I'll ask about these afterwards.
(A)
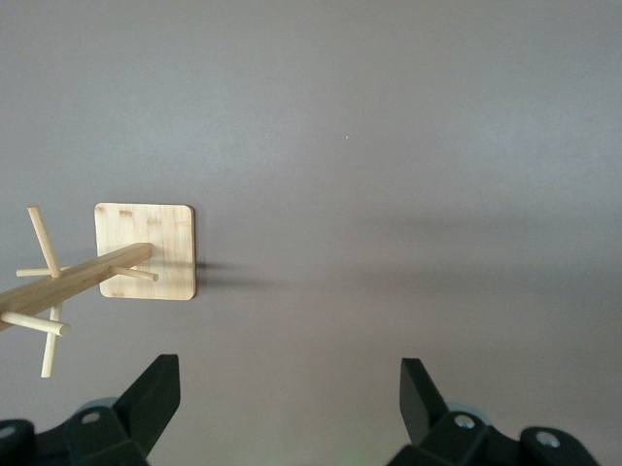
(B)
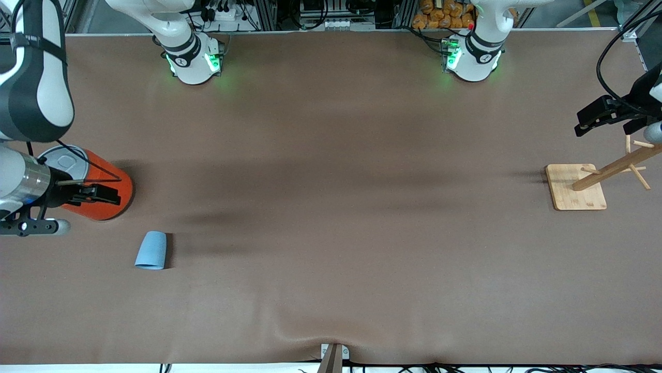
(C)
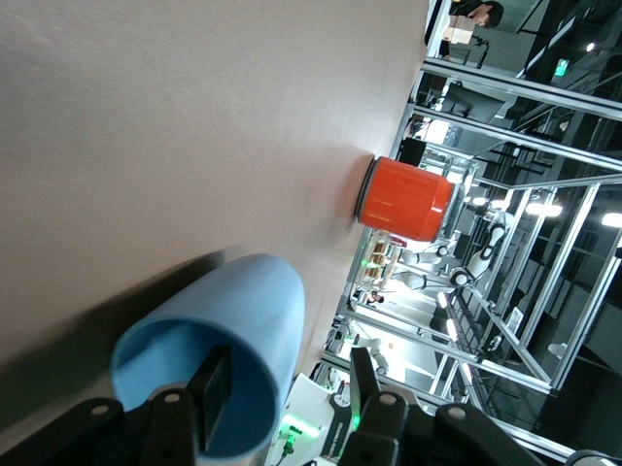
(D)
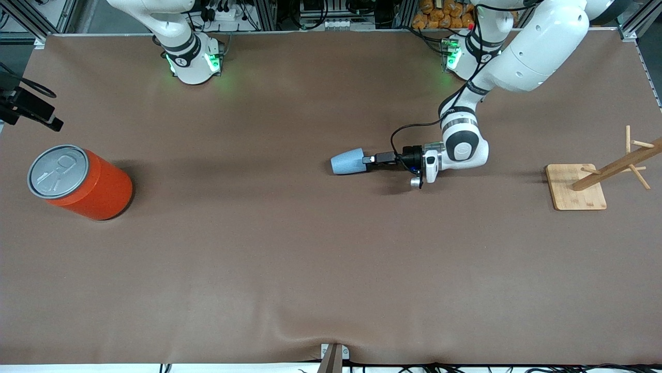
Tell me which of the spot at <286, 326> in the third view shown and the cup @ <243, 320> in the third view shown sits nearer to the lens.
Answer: The cup @ <243, 320> in the third view shown
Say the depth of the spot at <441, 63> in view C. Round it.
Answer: Around 134cm
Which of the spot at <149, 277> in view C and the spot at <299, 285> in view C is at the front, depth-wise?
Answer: The spot at <149, 277> in view C
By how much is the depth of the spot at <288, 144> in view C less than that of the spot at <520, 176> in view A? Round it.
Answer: 30cm
